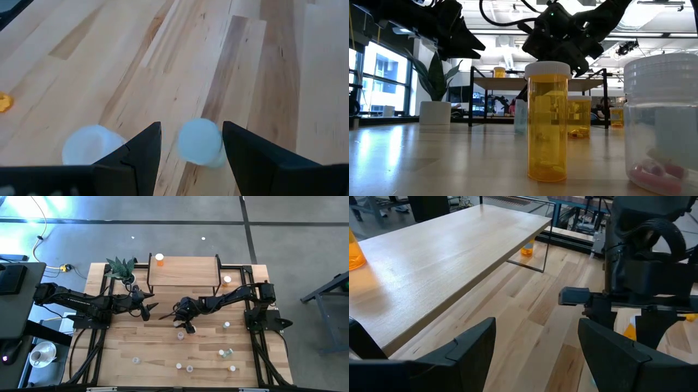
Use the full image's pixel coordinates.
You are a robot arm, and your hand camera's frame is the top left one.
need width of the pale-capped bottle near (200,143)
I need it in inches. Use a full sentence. The breadth of the pale-capped bottle near (200,143) is about 1.1 in.
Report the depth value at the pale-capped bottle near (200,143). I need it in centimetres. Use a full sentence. The distance between the lens and the pale-capped bottle near (200,143) is 10.6 cm.
